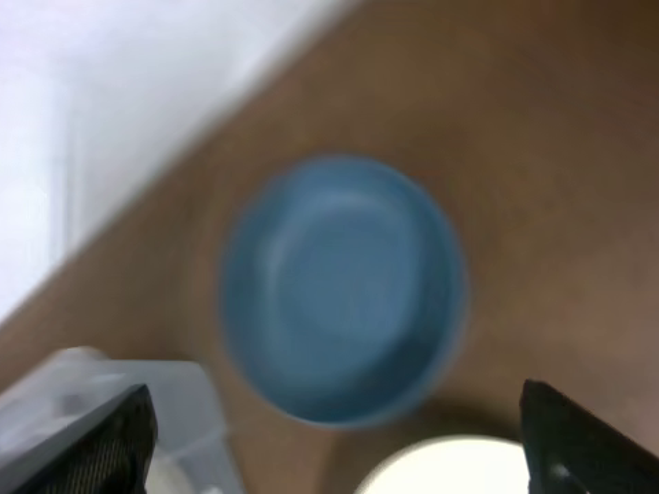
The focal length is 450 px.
I need to know: is point (232, 453) over 24 centimetres from the camera? True or false?
true
Let me know the depth of point (253, 405).
Roughly 40.4 centimetres.
As seen in the photo, which lies farther from the camera: point (467, 394) or point (19, 244)?
Point (19, 244) is more distant.
How far off is point (161, 239) from whoever took this picture?
Around 48.0 centimetres.
Which of point (102, 100) and point (651, 139) is the camera farther from?
point (102, 100)
Using depth, how far is point (253, 405) from point (161, 239)?
Straight line: 20.4 centimetres.
